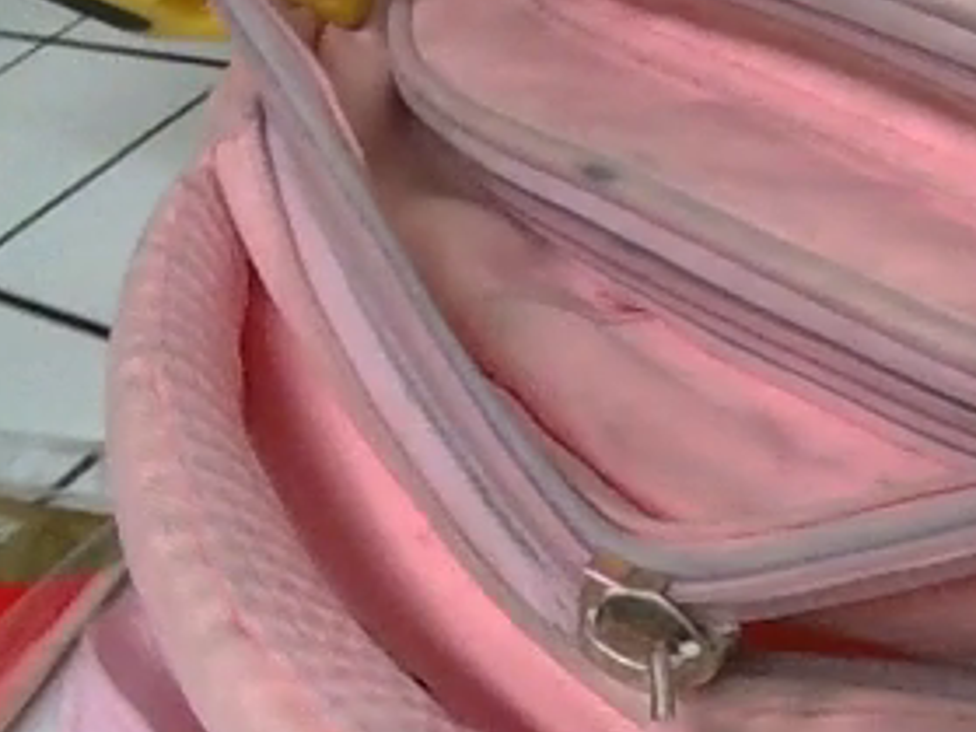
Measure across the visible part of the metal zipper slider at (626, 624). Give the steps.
Actual span ≈ 1.3 cm
Edges: (583, 593), (705, 681)
Span in pixels = √((705 − 583)² + (681 − 593)²) = 150 px
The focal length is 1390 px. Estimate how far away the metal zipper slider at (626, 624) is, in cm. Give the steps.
Distance from the camera = focal length × actual span / span in pixels = 1390 × 1.3 / 150 = 12.0 cm
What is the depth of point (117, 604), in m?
0.204
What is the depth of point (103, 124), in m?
0.379
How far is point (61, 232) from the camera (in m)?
0.335
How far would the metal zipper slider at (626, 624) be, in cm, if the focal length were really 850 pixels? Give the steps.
Distance from the camera = focal length × actual span / span in pixels = 850 × 1.3 / 150 = 7.4 cm
